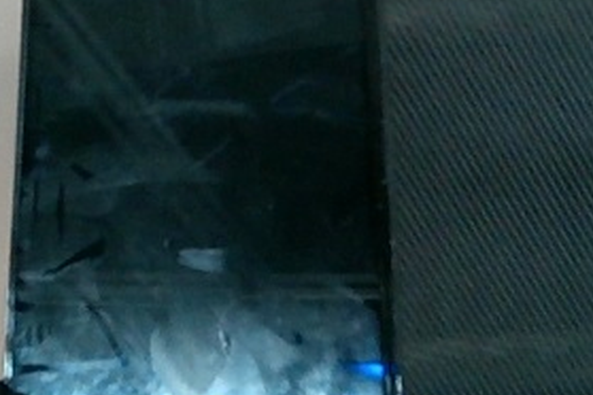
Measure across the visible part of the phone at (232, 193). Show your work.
Actual size ≈ 6.7 cm
Edges: (15, 204), (382, 186)
Size in pixels = √((382 - 15)² + (204 - 186)²) = 367 px
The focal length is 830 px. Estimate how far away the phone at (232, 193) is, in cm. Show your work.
Depth = focal length × actual size / size in pixels = 830 × 6.7 / 367 = 15.2 cm
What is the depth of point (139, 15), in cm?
15.7
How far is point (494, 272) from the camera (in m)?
0.42
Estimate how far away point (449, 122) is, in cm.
41.0
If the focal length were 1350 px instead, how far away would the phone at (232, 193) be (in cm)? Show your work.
Depth = focal length × actual size / size in pixels = 1350 × 6.7 / 367 = 24.6 cm
